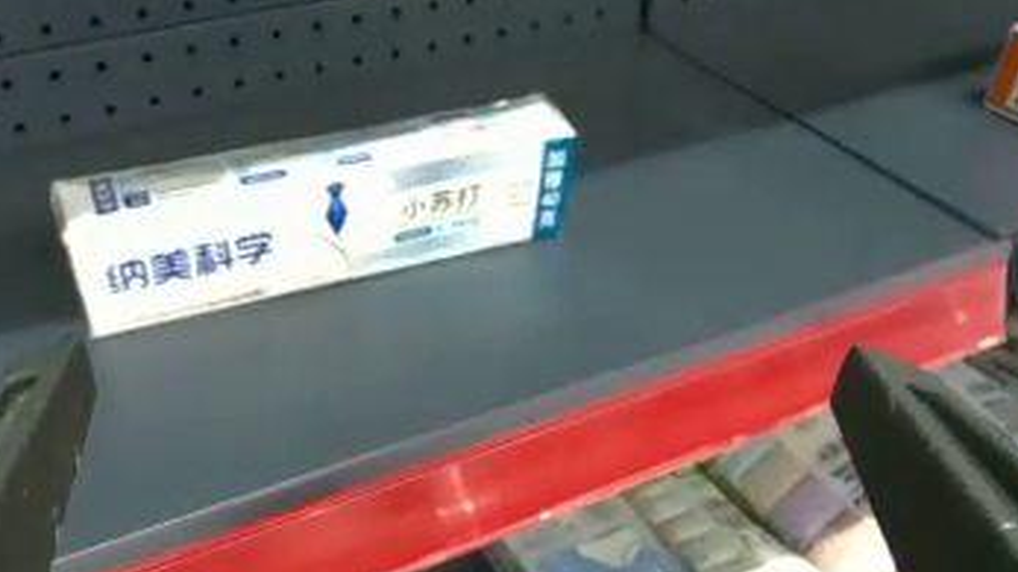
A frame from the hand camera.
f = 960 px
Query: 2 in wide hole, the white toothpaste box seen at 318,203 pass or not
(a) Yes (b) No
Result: (b) No
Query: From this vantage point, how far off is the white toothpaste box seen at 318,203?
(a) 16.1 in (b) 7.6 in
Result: (a) 16.1 in
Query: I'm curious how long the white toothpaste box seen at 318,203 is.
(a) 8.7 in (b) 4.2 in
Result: (a) 8.7 in
